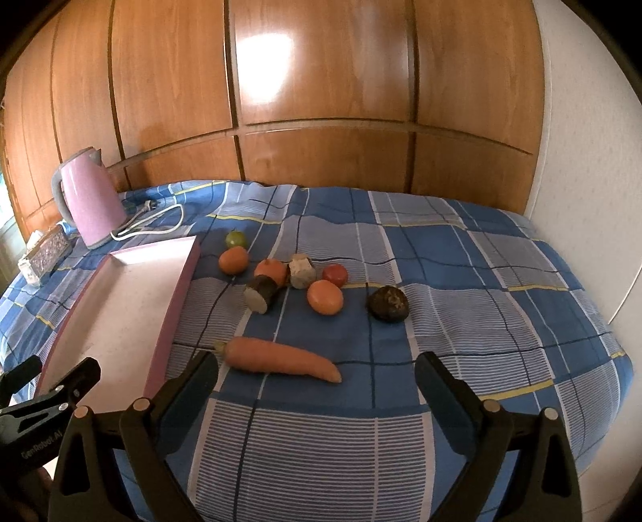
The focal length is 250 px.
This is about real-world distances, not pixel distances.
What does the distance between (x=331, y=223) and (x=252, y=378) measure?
0.286 meters

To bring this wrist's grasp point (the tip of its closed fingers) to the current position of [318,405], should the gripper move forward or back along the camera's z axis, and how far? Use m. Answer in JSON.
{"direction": "forward", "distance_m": 0.048}

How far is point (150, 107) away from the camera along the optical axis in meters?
0.400

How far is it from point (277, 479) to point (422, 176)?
597 millimetres

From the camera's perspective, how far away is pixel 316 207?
44.2 centimetres

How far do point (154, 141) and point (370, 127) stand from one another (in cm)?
53.8

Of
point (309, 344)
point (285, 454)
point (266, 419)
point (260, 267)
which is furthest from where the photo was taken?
point (260, 267)

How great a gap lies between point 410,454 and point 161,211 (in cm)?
65.2

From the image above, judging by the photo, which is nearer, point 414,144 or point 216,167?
point 414,144

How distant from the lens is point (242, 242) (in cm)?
35.0

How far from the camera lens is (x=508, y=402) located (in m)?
0.153

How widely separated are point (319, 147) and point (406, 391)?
1.618 feet

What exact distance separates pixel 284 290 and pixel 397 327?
5.35 inches

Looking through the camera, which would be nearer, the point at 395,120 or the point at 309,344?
the point at 309,344

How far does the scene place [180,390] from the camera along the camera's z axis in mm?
71

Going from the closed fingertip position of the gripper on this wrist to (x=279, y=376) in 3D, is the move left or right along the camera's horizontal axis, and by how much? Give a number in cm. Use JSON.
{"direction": "left", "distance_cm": 3.3}

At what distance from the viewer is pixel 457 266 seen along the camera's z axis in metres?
0.311

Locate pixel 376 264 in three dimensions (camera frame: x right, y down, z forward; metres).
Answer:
(0.080, -0.021, 0.318)

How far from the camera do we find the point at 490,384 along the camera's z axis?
17.1 centimetres

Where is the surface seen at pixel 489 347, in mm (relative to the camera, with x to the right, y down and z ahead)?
(179, 70, 202)

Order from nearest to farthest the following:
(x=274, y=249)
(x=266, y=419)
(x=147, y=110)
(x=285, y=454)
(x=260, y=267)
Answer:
(x=285, y=454), (x=266, y=419), (x=260, y=267), (x=274, y=249), (x=147, y=110)

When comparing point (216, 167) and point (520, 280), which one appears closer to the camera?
point (520, 280)

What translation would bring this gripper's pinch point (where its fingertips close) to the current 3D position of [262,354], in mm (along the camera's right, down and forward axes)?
(-45, 24, 64)

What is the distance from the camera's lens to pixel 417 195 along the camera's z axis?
502mm

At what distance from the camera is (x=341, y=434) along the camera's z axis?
0.157 metres

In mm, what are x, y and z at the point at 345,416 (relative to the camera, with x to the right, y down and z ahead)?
(22, 105, 168)

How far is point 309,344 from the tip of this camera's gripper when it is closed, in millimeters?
101
